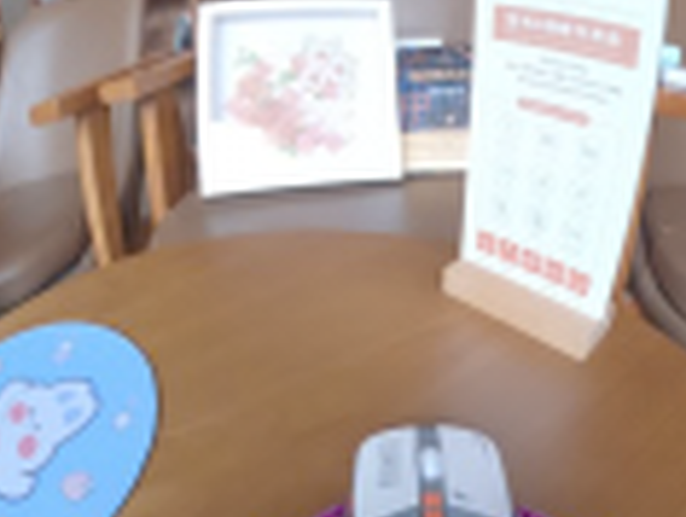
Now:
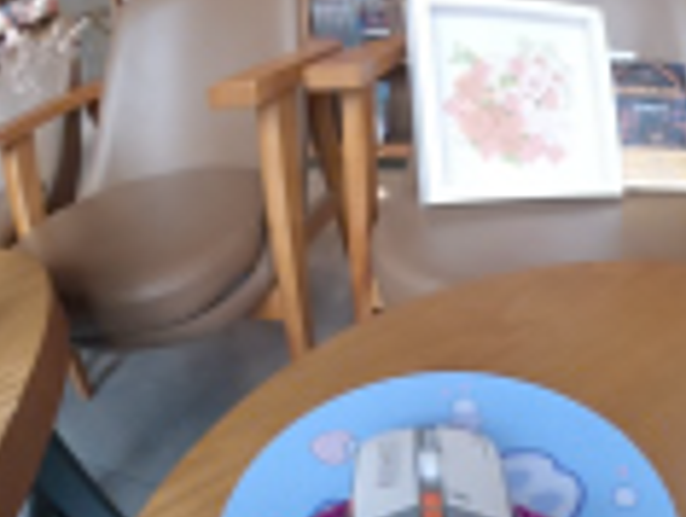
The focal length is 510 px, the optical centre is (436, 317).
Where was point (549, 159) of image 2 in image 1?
[328, 148]
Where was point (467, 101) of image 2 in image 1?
[246, 100]
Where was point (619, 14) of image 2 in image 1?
[429, 3]
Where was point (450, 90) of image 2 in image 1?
[231, 90]
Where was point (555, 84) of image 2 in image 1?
[336, 76]
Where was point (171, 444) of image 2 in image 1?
hidden
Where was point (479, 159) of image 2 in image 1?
[256, 153]
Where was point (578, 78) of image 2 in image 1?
[363, 68]
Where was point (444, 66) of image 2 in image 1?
[227, 69]
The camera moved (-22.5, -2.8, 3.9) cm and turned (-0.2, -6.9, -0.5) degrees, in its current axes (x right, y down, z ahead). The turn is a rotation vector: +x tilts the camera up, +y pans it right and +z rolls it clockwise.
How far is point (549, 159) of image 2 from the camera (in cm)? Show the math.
Same point in image 1: (328, 148)
Lens distortion: too large to triangulate
Depth by eye: about 65.4 cm
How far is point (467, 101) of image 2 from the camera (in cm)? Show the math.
Same point in image 1: (246, 100)
Lens distortion: too large to triangulate
Depth by eye: about 62.1 cm
